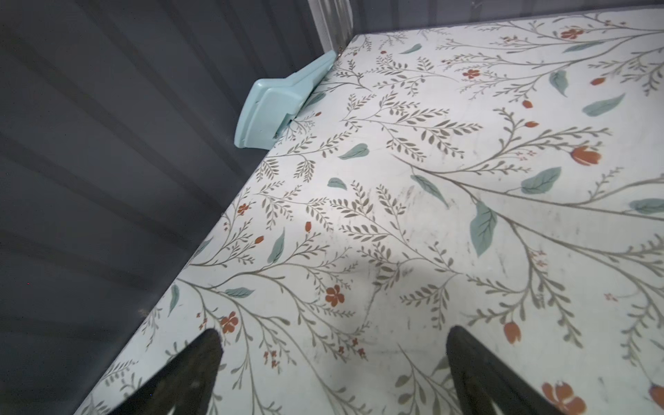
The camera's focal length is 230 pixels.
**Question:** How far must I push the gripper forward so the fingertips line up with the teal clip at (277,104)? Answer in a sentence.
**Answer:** In the gripper's forward direction, the gap from the tips to the teal clip at (277,104) measures 8.7 inches.

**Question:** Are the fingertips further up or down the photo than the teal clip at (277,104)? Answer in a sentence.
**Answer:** The fingertips are further down in the photo.

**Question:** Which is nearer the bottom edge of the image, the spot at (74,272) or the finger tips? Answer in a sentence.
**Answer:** The finger tips are nearer the bottom of the image than the spot at (74,272).

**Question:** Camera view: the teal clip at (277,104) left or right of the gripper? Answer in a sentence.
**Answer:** Relative to my fingers, the teal clip at (277,104) is on my left.

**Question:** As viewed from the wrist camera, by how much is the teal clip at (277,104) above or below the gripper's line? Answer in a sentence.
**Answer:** The gripper's vertical error to the teal clip at (277,104), expressed in its own frame, is 2.6 inches up.

